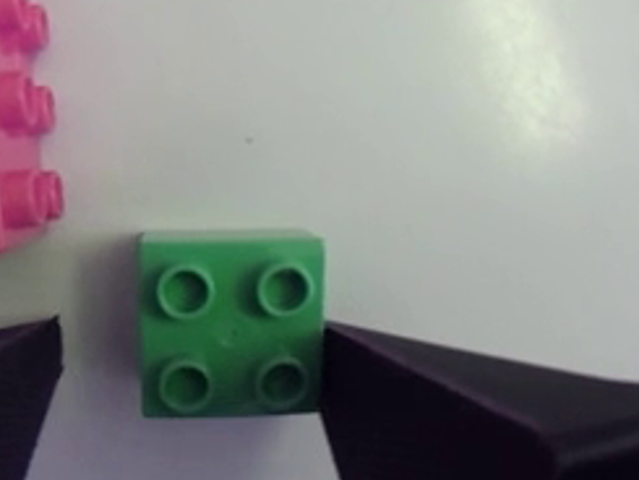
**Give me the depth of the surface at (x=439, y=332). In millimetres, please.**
Approximately 127 mm

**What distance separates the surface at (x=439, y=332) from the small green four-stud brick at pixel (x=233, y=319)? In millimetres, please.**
Approximately 47 mm

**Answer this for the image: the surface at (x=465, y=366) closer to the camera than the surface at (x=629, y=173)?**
Yes

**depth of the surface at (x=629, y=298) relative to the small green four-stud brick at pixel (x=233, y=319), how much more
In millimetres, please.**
Approximately 32 mm

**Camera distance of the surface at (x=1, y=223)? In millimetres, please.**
Approximately 77 mm

